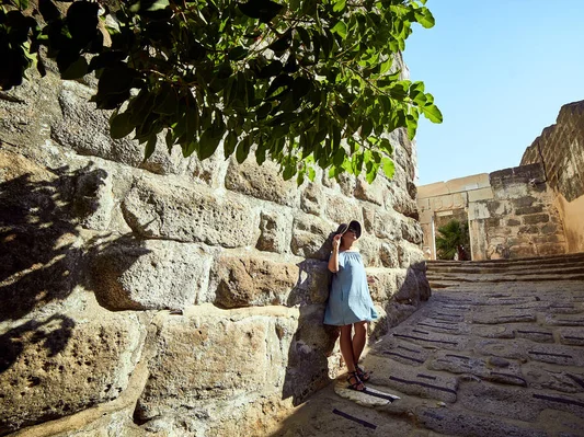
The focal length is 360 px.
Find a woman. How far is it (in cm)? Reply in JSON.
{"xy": [348, 301], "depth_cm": 355.6}
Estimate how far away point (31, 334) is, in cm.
219.6
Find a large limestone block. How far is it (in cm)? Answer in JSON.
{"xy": [231, 363], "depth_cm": 282.4}
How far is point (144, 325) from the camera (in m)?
2.527
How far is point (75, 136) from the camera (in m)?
2.450
